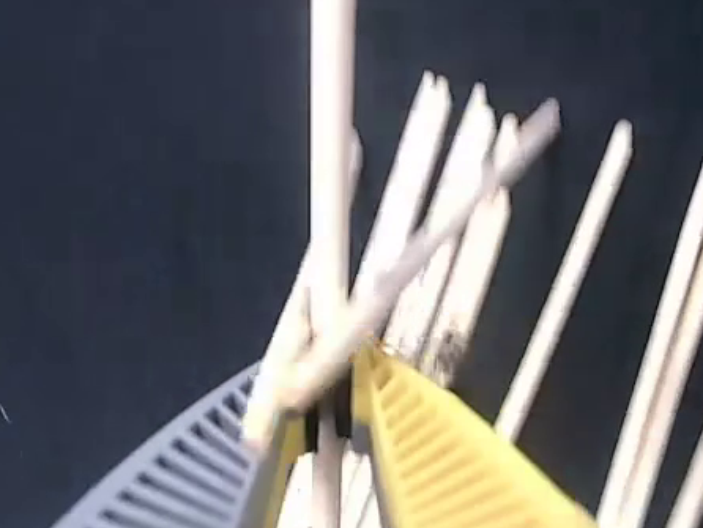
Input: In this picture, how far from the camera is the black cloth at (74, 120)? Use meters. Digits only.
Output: 0.271
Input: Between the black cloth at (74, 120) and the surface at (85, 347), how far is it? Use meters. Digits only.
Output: 0.086
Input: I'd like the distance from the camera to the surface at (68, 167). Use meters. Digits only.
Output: 0.269
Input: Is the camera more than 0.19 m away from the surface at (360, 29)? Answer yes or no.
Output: Yes
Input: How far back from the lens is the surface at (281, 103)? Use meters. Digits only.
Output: 0.256
